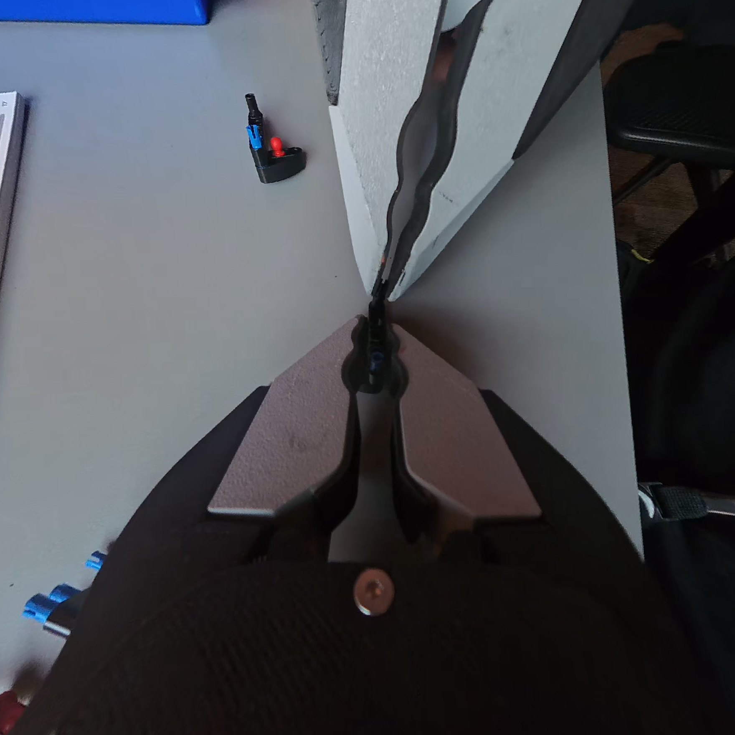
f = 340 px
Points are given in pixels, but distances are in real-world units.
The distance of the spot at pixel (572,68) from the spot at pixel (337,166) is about 11.1 centimetres.
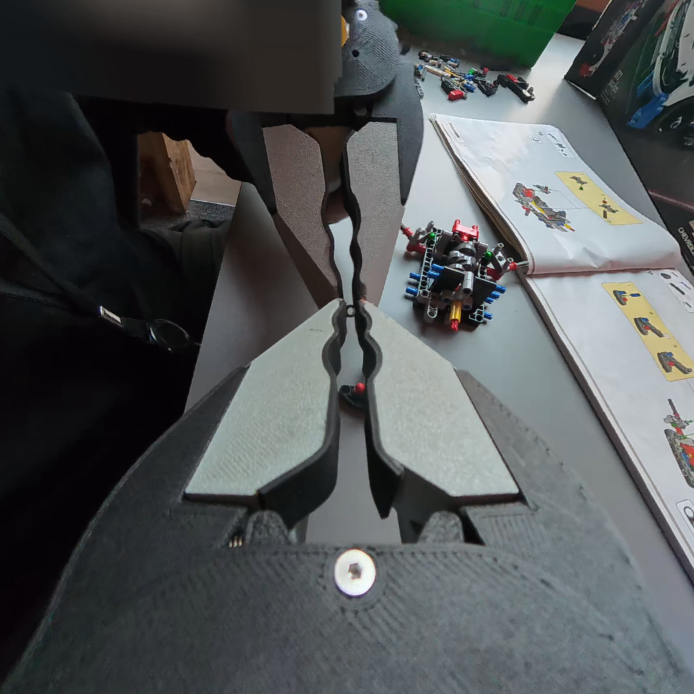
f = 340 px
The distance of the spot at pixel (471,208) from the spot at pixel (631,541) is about 29.8 centimetres.
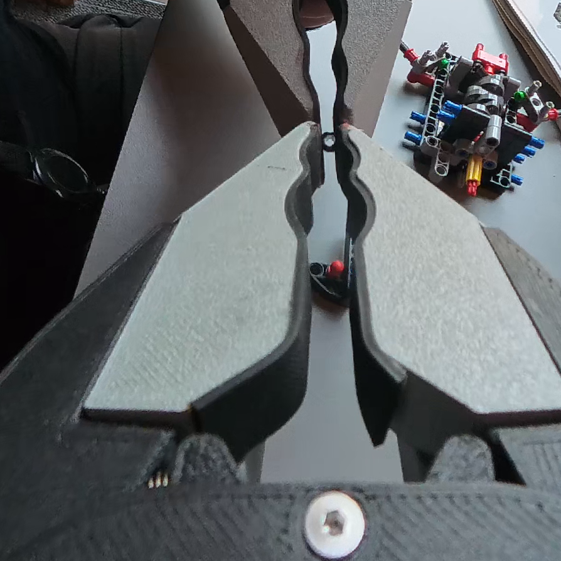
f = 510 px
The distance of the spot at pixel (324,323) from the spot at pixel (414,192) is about 12.9 centimetres.
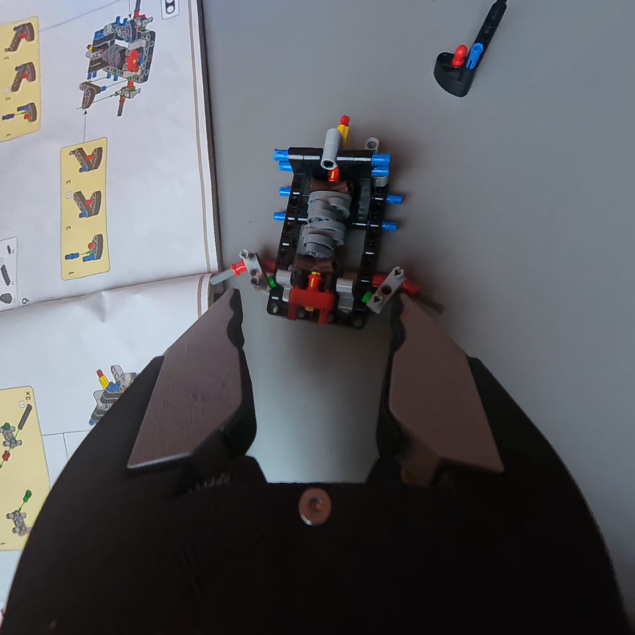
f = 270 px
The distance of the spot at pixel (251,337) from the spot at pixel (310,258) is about 6.3 centimetres.
